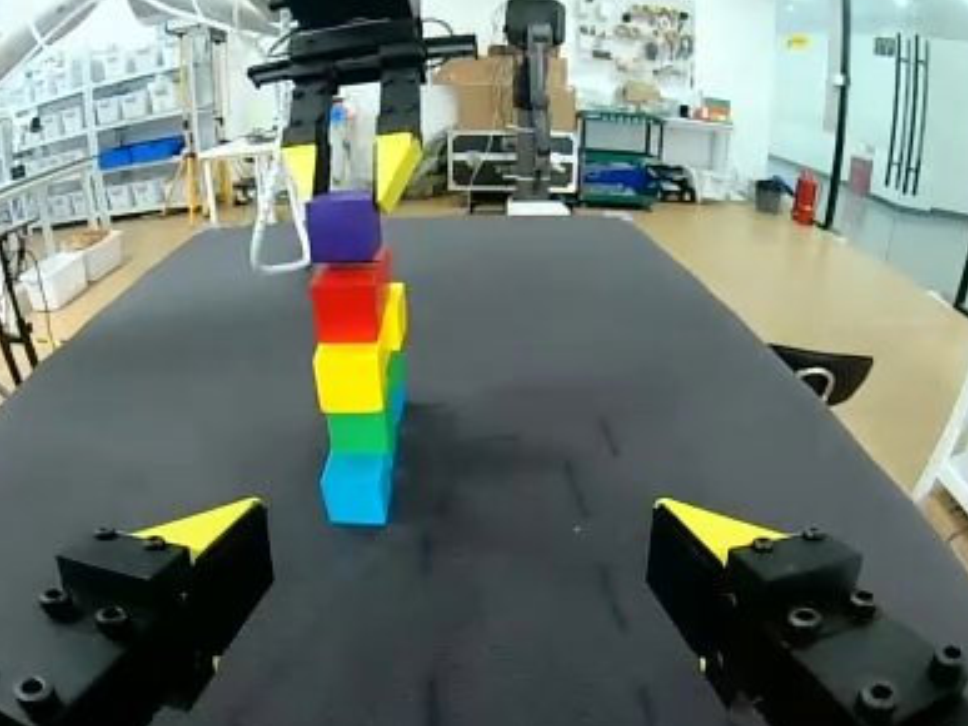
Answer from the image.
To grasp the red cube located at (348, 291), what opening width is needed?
1.4 inches

